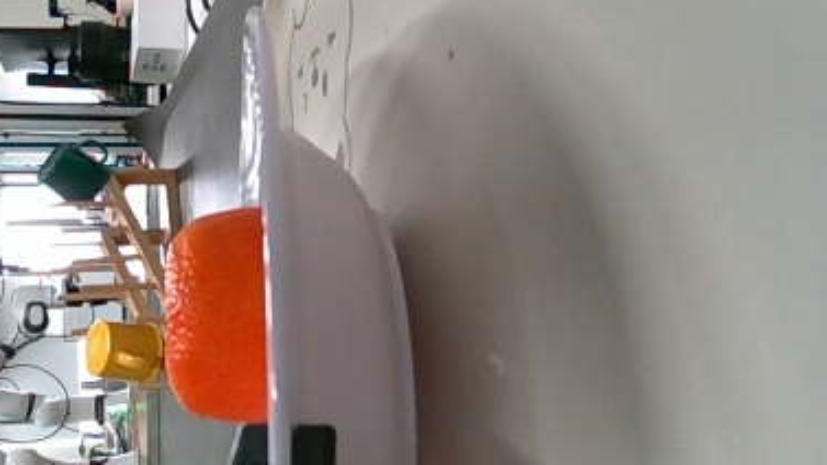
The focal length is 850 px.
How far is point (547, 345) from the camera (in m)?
0.16
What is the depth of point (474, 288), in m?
0.19
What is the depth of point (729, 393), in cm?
11.2
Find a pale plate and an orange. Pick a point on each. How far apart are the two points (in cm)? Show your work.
Pale plate: pixel (341, 332), depth ≈ 17.4 cm
Orange: pixel (218, 369), depth ≈ 21.8 cm
Gap in the image plane ≈ 3.5 cm
Depth gap = 21.8 - 17.4 = 4.4 cm
Straight-line distance = sqrt(gap in the image plane^2 + depth gap^2) = sqrt(3.5^2 + 4.4^2) = 5.6 cm
